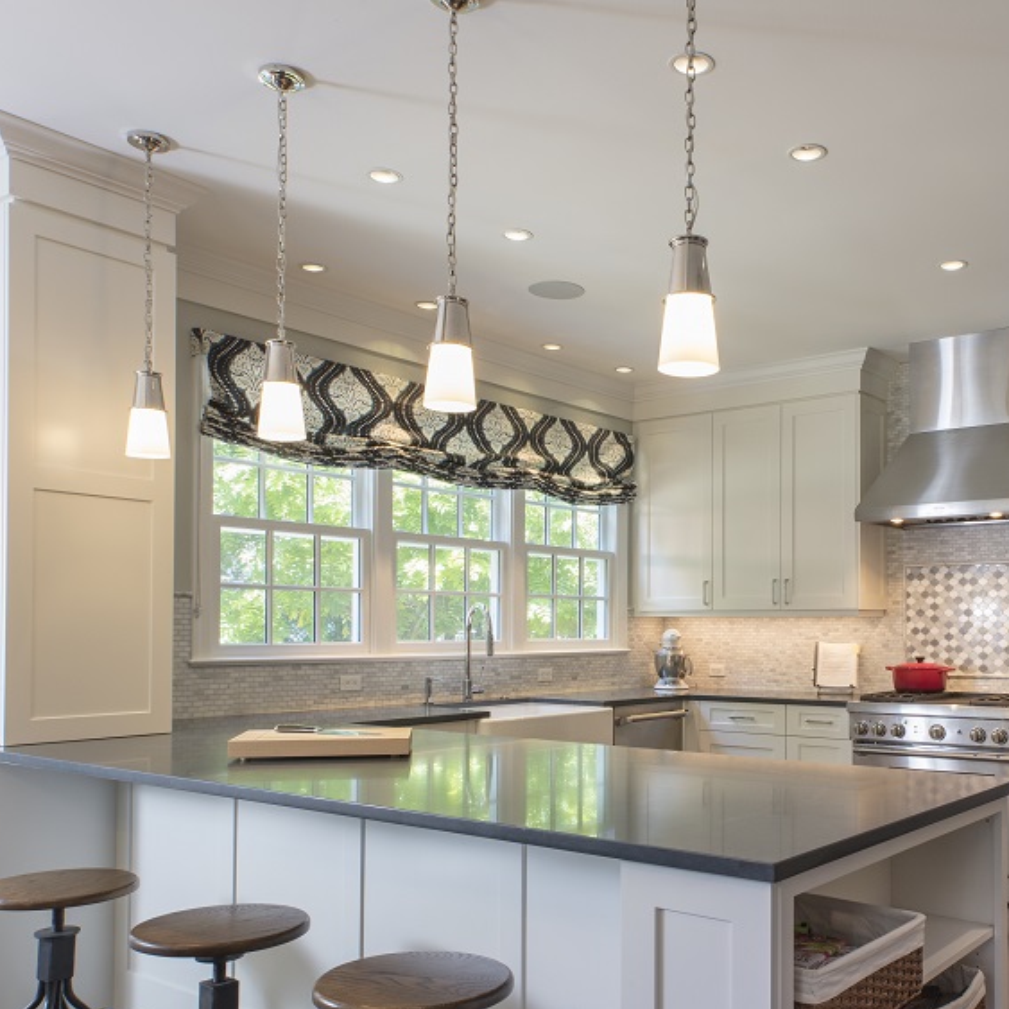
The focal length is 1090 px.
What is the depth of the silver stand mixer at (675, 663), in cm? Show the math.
Edges: (672, 628), (672, 691)
Physical span ≈ 38.4 cm
Span in pixels = 691 - 628 = 63 px
Distance from the camera = focal length × physical span / span in pixels = 1090 × 38.4 / 63 = 664.4 cm
